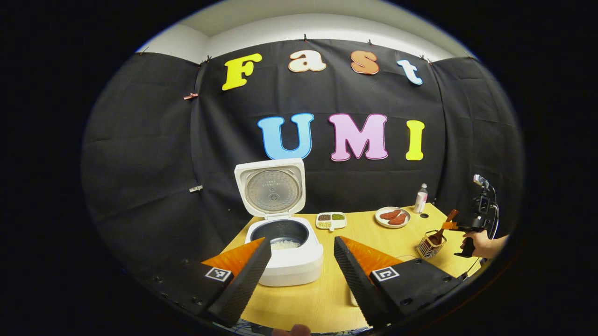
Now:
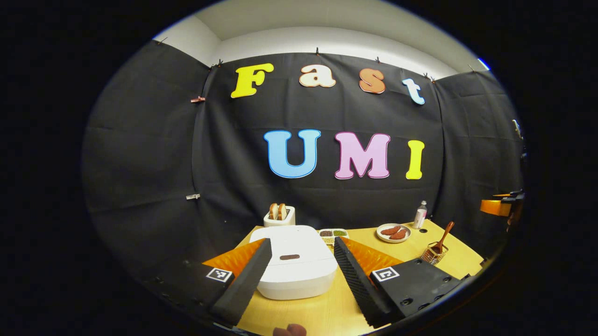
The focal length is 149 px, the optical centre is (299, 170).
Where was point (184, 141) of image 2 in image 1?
[182, 137]
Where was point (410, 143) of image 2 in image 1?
[409, 123]
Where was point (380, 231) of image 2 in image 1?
[379, 215]
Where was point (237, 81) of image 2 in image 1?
[227, 74]
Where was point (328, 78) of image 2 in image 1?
[318, 62]
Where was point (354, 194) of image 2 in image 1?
[352, 176]
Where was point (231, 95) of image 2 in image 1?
[223, 88]
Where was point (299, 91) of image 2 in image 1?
[289, 77]
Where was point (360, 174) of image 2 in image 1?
[357, 156]
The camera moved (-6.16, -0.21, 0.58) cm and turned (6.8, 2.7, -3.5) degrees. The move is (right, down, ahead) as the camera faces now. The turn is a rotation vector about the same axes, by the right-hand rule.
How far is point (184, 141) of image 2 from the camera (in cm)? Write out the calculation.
In image 1: (182, 137)
Lens distortion: too large to triangulate
Depth by eye ≈ 72.4 cm
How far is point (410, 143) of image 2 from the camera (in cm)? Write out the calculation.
In image 1: (409, 123)
Lens distortion: too large to triangulate
Depth by eye ≈ 78.5 cm
